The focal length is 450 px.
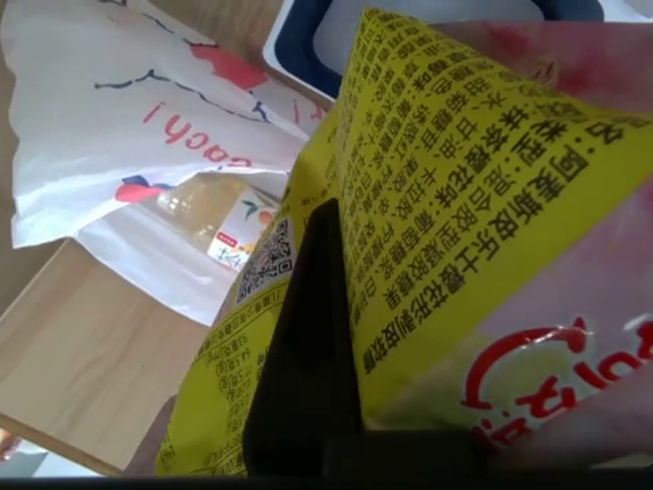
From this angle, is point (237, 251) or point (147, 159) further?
point (237, 251)

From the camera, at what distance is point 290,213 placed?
0.132 m

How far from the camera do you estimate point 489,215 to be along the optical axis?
0.063 metres

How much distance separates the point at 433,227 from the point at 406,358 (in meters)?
0.021

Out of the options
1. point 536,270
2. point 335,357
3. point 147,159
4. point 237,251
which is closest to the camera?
point 536,270

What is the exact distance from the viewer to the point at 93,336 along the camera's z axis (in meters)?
0.645

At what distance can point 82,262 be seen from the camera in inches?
25.85

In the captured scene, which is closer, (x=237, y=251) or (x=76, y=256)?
(x=237, y=251)

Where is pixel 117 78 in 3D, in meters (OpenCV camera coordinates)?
(-0.100, -0.080, 0.210)

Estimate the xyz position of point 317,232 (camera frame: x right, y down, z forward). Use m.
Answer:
(-0.002, -0.003, 0.102)

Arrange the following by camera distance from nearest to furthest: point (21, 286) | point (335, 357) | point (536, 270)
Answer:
point (536, 270) → point (335, 357) → point (21, 286)

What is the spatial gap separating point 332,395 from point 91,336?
67.8 cm

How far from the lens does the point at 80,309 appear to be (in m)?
0.643

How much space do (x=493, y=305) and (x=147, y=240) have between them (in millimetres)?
346

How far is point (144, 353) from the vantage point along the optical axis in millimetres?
677

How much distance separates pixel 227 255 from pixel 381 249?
0.293 metres

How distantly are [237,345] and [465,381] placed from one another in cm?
6.8

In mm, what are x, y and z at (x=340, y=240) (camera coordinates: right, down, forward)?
(3, -1, 98)

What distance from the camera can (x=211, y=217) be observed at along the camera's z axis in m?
0.345

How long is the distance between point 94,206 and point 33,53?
7.9 cm

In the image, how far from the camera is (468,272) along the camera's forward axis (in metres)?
0.063

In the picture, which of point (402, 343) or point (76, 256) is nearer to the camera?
point (402, 343)

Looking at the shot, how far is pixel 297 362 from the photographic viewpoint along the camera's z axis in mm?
76
